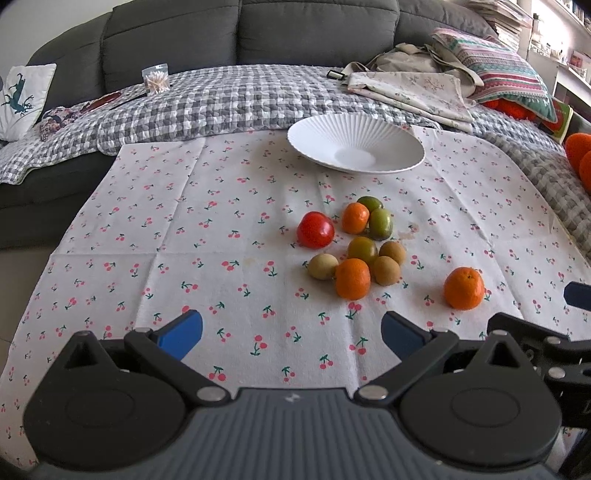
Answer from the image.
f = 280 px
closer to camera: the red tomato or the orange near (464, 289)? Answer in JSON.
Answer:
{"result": "orange"}
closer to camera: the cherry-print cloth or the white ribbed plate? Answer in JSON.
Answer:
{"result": "cherry-print cloth"}
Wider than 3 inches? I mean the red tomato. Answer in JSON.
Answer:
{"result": false}
